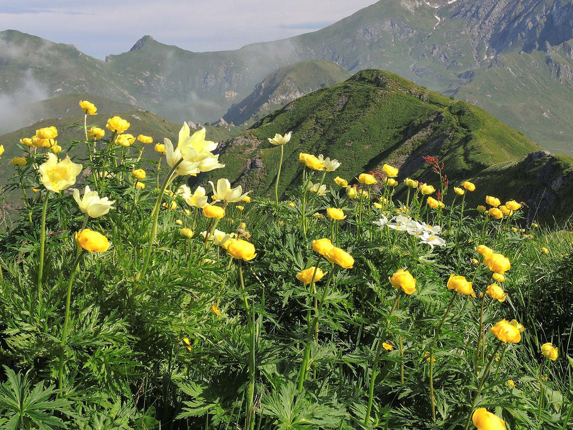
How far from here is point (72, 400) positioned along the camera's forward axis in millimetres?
1514

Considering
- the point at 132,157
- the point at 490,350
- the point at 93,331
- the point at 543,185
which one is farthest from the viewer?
the point at 543,185

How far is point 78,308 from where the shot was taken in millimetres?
1742

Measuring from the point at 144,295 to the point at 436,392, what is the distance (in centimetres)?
161

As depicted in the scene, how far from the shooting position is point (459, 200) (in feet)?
151

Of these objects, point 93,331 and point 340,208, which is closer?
point 93,331

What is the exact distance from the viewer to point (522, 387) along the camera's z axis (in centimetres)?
209

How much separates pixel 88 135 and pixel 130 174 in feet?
1.61

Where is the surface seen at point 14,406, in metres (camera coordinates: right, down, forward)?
(-0.96, 0.67, 1.27)

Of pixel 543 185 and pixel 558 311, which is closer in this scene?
pixel 558 311

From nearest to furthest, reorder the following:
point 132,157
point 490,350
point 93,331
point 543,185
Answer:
1. point 93,331
2. point 490,350
3. point 132,157
4. point 543,185

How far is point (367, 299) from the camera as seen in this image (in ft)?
8.57

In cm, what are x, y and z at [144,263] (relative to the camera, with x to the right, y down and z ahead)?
(-68, 24, 173)

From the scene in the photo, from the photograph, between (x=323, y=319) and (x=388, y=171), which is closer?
(x=323, y=319)

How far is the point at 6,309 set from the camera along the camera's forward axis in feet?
5.16

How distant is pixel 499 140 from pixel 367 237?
70.8 m

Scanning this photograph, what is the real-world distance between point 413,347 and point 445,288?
565 mm

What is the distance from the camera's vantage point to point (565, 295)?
10.6 ft

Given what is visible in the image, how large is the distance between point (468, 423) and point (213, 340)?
1301 mm

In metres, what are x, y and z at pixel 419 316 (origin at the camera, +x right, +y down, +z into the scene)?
(0.86, 0.65, 2.32)

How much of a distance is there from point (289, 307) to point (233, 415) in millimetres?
1035

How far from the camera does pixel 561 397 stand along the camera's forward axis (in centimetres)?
198

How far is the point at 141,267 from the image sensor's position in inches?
71.6
